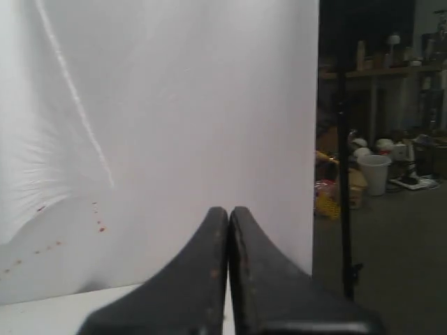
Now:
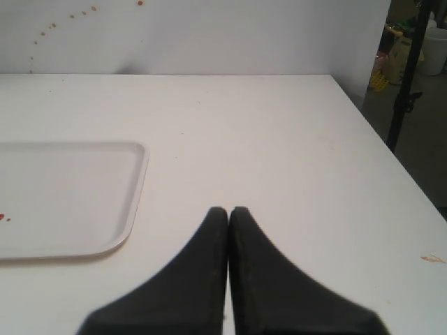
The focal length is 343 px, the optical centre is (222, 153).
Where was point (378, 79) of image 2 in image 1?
[331, 207]
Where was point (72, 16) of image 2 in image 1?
[37, 252]
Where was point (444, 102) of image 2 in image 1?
[395, 223]
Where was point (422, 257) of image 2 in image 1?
out of view
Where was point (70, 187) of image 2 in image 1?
out of view
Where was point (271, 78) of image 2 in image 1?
hidden
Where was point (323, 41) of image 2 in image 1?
[266, 237]
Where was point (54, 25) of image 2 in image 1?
[19, 262]
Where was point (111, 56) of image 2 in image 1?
[73, 279]
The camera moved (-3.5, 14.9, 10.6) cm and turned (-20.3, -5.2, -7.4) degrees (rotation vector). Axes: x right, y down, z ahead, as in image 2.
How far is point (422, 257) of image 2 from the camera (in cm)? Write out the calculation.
Same point in image 1: out of view, so can't triangulate
Estimated depth ≈ 33.5 cm
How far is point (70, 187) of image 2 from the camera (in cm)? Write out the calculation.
Same point in image 1: out of view, so can't triangulate
Estimated depth ≈ 41.3 cm
